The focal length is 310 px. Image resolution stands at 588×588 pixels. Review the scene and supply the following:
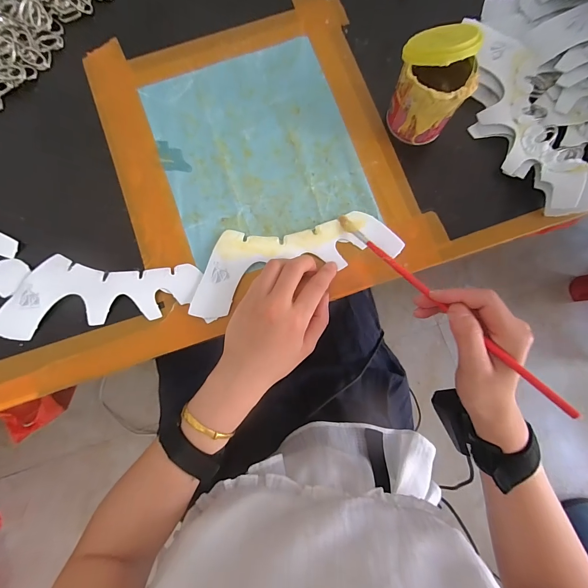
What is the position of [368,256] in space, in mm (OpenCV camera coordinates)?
(80, -40, 334)

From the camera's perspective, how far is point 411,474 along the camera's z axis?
0.409 m

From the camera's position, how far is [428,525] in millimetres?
283

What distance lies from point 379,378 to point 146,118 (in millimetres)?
462

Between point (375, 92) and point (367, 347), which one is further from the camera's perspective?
point (367, 347)

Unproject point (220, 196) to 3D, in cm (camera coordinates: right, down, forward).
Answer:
(-7.9, -10.5, 34.0)

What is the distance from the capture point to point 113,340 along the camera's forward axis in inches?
12.26

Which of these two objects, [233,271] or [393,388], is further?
[393,388]

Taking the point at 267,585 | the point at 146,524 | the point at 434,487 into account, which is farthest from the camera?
the point at 434,487

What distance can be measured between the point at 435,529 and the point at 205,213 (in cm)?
37.3

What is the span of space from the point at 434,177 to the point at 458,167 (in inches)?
1.04

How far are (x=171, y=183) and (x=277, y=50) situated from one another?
0.202 m

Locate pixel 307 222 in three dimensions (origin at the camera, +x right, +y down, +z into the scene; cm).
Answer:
(1.5, -7.6, 33.5)

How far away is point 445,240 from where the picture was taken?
0.333m

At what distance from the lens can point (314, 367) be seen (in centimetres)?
50.3

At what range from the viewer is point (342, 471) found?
376 millimetres

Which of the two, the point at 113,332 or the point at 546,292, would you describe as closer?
the point at 113,332

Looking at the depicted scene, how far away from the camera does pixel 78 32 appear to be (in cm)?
37.8

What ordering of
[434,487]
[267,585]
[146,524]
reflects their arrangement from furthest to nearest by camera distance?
[434,487] → [146,524] → [267,585]

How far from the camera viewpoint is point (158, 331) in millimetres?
318

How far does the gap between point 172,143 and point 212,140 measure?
0.148ft

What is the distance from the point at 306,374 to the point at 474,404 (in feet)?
0.896

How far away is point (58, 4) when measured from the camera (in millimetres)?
371
